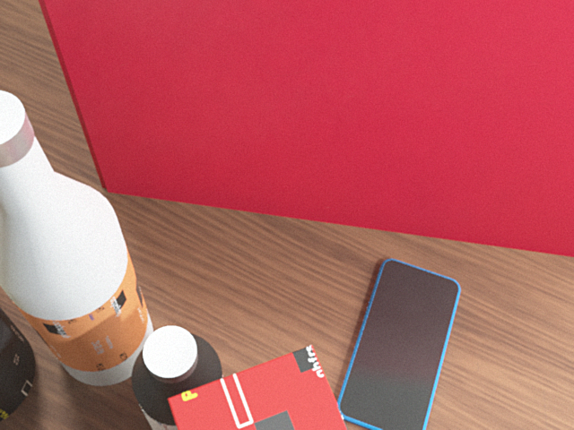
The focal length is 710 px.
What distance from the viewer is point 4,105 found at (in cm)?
31.1

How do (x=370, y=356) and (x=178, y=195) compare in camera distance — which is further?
(x=178, y=195)

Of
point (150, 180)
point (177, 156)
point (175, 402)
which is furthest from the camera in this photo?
point (150, 180)

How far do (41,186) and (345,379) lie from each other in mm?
308

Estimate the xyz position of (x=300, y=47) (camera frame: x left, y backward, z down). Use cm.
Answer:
(-0.9, -43.8, -10.4)

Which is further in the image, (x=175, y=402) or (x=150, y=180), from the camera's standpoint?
(x=150, y=180)

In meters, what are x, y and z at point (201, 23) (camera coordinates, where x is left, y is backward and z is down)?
(0.052, -0.431, -0.116)

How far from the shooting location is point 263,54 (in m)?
0.448

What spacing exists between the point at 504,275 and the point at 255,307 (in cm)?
21.9

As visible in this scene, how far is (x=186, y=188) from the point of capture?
2.006 ft

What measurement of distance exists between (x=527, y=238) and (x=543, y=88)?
0.202 m

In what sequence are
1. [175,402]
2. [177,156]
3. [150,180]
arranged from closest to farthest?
1. [175,402]
2. [177,156]
3. [150,180]

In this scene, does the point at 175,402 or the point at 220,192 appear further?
the point at 220,192

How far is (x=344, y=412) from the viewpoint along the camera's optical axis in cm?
54.7

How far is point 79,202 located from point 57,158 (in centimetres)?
29.1

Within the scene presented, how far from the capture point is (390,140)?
511 millimetres

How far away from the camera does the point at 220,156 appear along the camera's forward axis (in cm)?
55.9

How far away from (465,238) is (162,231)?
0.875 ft

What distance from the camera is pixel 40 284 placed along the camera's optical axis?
384 millimetres

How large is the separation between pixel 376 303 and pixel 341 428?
0.806 feet

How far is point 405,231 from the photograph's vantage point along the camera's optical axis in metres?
0.629

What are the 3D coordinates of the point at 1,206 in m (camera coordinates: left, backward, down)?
(0.141, -0.350, -0.004)

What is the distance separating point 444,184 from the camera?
0.553m
